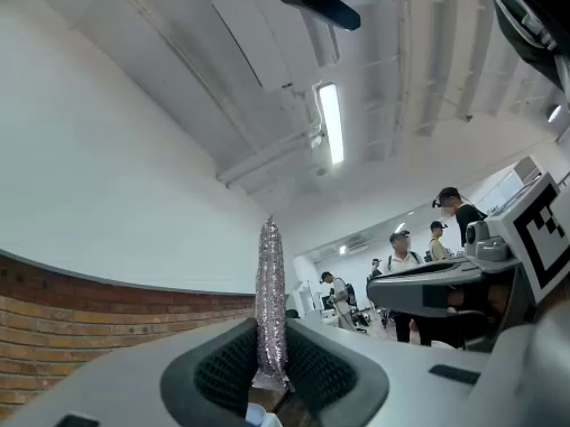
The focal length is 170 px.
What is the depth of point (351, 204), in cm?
350.7
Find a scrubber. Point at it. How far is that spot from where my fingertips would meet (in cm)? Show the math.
Where the fingertips would meet: at (280, 314), depth ≈ 11.0 cm
Scrubber: at (270, 302), depth ≈ 10.1 cm
Ahead = object depth − fingertip depth = 10.1 − 11.0 = -0.9 cm
Right of the fingertips ≈ -0.7 cm
Down from the fingertips ≈ -1.3 cm
Distance = √(ahead² + right² + down²) = √((-0.9)² + (-0.7)² + (-1.3)²) = 1.7 cm
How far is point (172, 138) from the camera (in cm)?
137.3
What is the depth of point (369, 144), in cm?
269.4
